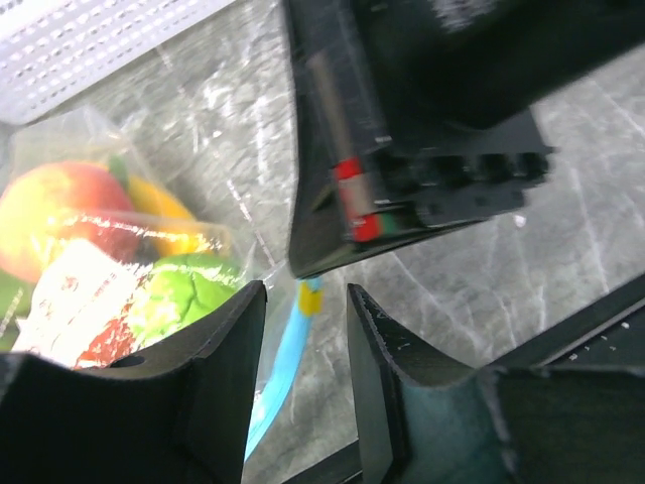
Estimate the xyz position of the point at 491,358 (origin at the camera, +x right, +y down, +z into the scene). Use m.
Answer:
(0.116, 0.078, 0.267)

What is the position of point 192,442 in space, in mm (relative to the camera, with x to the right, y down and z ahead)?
(-23, 35, 69)

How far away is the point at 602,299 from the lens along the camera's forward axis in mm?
268

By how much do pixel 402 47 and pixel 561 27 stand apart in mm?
31

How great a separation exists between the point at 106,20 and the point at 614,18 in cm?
31.8

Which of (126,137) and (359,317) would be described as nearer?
(359,317)

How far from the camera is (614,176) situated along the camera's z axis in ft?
0.94

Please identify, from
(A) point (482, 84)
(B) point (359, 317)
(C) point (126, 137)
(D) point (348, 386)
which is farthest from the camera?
(C) point (126, 137)

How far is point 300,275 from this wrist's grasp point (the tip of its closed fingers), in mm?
18

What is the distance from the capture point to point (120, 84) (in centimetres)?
34.3

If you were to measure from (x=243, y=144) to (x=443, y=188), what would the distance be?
0.25 meters

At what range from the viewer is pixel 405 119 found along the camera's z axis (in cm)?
8.8

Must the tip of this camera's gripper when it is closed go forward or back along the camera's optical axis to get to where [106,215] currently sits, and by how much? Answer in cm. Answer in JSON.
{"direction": "forward", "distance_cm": 7.8}

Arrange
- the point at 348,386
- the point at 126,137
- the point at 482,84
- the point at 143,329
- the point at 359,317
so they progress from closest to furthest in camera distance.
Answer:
1. the point at 482,84
2. the point at 359,317
3. the point at 143,329
4. the point at 348,386
5. the point at 126,137

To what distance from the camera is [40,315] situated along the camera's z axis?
209 mm

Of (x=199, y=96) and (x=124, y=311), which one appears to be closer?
(x=124, y=311)

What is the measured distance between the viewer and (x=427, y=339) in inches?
10.77

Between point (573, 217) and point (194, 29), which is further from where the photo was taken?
point (194, 29)

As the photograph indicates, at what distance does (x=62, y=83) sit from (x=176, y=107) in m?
0.09

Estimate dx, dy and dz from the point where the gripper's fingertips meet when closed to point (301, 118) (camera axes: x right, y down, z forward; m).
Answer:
(-0.001, -0.062, -0.010)

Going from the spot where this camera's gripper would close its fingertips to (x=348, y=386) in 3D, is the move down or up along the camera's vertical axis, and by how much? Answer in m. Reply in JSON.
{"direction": "down", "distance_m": 0.080}

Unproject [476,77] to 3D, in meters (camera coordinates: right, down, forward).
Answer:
(0.033, -0.036, 0.085)

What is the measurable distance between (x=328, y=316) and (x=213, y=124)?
0.18 meters

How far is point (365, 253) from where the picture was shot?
0.12m

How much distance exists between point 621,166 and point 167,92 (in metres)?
0.36

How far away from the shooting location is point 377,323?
0.10 meters

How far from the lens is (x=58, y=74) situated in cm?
30.2
